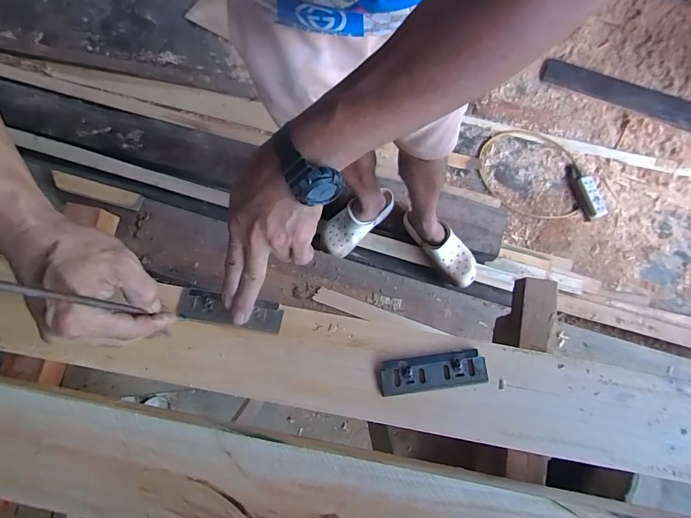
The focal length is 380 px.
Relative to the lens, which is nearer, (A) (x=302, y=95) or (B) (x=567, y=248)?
(A) (x=302, y=95)

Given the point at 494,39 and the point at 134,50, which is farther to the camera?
the point at 134,50

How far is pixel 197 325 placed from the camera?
399 mm

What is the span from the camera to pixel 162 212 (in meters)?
1.164

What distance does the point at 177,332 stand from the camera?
1.304ft

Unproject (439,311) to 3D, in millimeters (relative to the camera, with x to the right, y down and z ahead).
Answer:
(265, 148, 1061)

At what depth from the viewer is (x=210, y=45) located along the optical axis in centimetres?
149.6

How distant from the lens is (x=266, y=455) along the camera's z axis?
374 millimetres

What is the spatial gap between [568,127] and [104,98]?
1.772m

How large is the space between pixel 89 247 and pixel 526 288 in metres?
0.454

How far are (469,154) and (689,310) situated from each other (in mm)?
873

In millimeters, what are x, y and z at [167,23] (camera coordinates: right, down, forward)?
(-731, -965, 1541)

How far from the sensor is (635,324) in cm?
117.4

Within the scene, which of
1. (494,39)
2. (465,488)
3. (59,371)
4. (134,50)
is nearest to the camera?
(494,39)

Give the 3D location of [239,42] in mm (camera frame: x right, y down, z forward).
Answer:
(-135, -276, 480)

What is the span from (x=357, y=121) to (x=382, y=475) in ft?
1.084

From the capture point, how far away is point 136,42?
1.544 m

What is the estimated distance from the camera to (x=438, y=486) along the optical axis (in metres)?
0.364

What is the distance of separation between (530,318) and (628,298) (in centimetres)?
105.1

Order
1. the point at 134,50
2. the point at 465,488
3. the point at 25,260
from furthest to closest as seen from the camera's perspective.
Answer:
the point at 134,50
the point at 465,488
the point at 25,260

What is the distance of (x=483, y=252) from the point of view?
3.928 ft

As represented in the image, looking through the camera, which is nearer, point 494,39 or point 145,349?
point 494,39

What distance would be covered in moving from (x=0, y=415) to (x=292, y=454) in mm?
307
